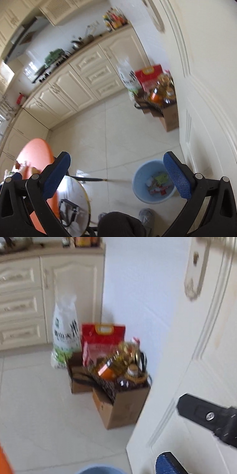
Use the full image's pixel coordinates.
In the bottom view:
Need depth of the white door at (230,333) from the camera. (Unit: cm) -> 33.0cm or so.
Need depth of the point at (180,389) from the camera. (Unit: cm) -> 49.5cm or so.
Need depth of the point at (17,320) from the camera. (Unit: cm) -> 119.4cm or so.
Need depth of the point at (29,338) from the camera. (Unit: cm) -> 130.2cm or so.
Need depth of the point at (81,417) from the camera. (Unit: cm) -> 100.4cm or so.
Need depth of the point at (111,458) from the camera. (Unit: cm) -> 84.7cm or so.
